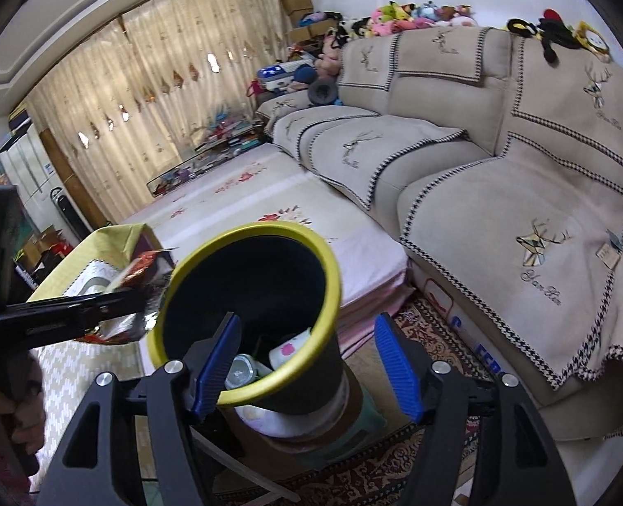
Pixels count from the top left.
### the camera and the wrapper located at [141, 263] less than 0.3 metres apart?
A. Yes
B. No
A

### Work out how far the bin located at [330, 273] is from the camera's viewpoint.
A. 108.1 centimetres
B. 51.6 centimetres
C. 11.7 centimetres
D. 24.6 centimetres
D

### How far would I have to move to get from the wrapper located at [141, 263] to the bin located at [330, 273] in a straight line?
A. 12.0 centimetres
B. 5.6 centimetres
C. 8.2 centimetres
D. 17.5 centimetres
D

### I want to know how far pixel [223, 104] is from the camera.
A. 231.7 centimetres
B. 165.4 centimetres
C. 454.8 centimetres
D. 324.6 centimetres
A

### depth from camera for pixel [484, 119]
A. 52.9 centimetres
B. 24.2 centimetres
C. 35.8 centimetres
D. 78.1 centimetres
D

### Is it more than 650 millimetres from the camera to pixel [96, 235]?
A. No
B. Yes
A

